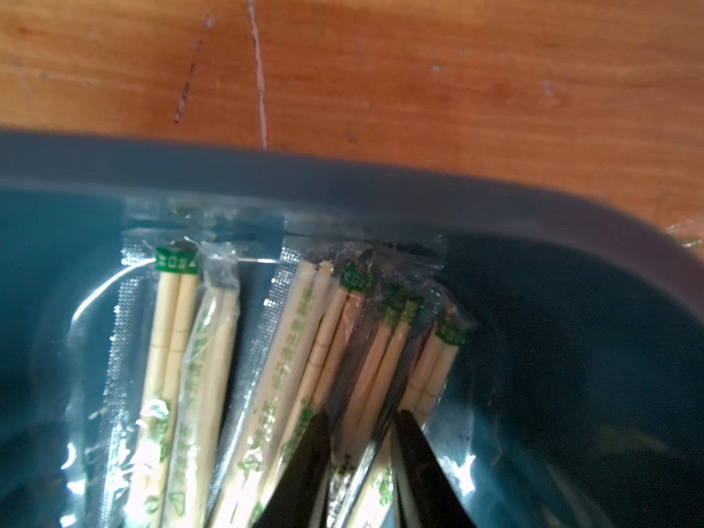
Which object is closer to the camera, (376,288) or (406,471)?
(406,471)

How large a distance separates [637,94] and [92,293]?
0.181 metres

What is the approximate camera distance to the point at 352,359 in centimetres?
9.5

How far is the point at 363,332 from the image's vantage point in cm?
9.4

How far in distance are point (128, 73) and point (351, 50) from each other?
0.069 meters

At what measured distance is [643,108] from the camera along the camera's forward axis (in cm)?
9.6

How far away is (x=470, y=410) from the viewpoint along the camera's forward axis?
3.95 inches

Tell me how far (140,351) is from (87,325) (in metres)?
0.017

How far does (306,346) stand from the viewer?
0.306 ft

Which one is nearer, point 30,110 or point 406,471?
point 406,471

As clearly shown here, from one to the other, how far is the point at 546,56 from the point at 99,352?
164 mm

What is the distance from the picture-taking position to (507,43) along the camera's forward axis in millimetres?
94

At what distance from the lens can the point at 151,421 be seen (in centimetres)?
9.3

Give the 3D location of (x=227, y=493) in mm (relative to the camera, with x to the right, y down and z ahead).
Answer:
(-39, 67, 97)

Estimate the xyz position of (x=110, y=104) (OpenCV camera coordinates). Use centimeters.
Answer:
(-7.4, -4.6, 9.4)

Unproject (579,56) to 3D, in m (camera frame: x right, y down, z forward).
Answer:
(0.074, -0.063, 0.094)

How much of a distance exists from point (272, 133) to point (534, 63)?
0.087m

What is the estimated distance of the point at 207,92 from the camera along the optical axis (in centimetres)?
9.4

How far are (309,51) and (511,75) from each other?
65 millimetres

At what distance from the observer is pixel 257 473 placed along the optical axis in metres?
0.096
